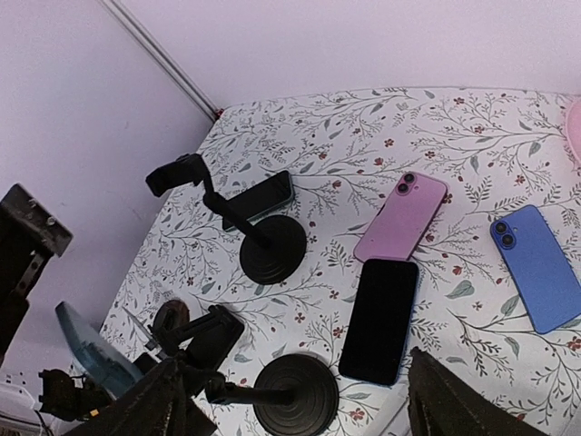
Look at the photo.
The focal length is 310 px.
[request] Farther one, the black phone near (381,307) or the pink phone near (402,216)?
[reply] The pink phone.
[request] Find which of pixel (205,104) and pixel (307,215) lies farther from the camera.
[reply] Pixel (205,104).
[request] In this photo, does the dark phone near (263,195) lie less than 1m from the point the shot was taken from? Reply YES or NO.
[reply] YES.
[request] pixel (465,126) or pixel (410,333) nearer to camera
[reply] Pixel (410,333).
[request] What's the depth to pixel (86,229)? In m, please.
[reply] 0.626m.
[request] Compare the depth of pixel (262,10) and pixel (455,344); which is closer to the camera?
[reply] Pixel (455,344).
